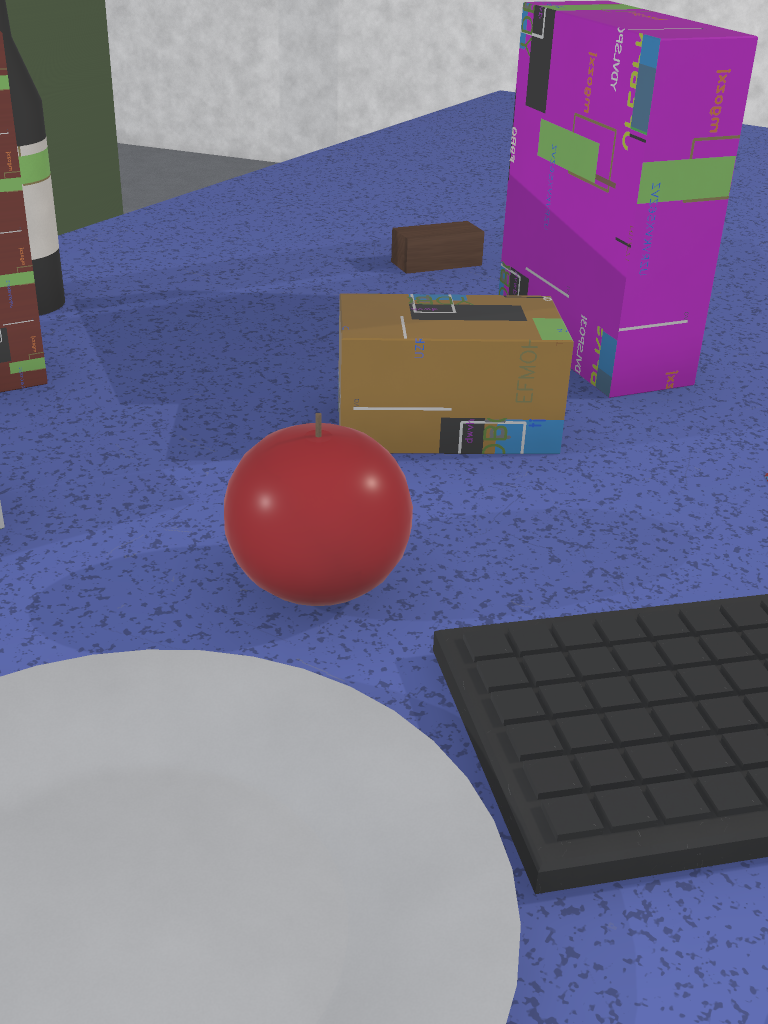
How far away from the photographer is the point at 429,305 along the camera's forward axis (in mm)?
641

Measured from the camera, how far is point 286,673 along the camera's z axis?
17.17 inches

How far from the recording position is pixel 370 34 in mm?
3548

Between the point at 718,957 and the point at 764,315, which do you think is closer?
the point at 718,957

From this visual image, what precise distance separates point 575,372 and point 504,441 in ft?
0.431

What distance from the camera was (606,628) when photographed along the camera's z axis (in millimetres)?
468

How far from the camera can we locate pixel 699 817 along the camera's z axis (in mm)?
381

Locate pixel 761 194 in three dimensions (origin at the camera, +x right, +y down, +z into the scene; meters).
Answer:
(0.376, -0.316, 1.135)

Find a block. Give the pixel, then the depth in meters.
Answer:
[437,246], 0.894 meters

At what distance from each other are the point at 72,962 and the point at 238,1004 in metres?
0.052

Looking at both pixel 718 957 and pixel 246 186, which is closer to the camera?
pixel 718 957

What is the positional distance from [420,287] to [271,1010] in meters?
0.629

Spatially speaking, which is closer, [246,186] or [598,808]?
[598,808]

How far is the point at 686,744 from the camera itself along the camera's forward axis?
409mm

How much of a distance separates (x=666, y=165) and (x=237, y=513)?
33.5 cm

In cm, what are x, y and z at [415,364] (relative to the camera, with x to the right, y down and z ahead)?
(1.7, -7.8, 60.5)

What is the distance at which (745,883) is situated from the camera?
376mm

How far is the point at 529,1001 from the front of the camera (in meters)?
0.335
